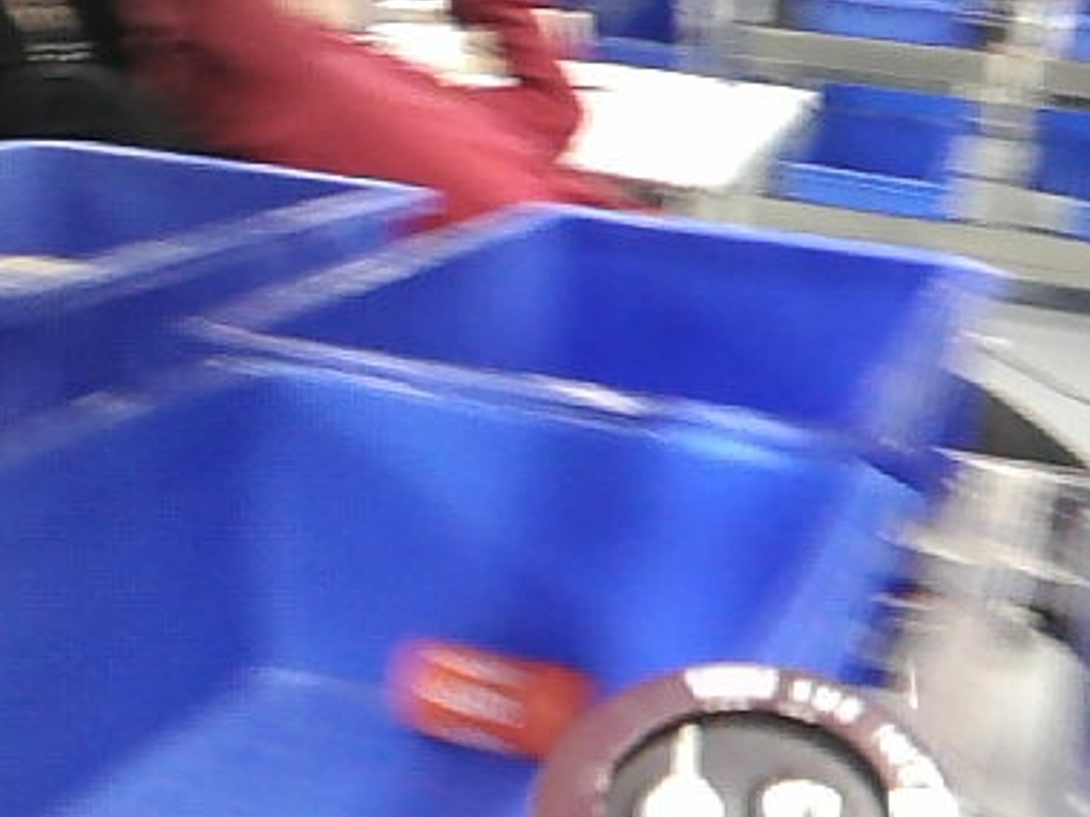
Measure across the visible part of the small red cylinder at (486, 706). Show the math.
Physical span: about 4.3 cm
Edges: (478, 749), (497, 654)
Span in pixels = sqrt((497 - 478)^2 + (749 - 654)^2) = 97 px
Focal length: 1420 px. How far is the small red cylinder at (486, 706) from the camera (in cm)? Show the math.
Depth = focal length * physical span / span in pixels = 1420 * 4.3 / 97 = 62.9 cm
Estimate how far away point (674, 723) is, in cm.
10.6
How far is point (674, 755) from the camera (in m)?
0.104
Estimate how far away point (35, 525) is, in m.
0.518
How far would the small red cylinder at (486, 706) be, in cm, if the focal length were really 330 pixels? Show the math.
Depth = focal length * physical span / span in pixels = 330 * 4.3 / 97 = 14.6 cm
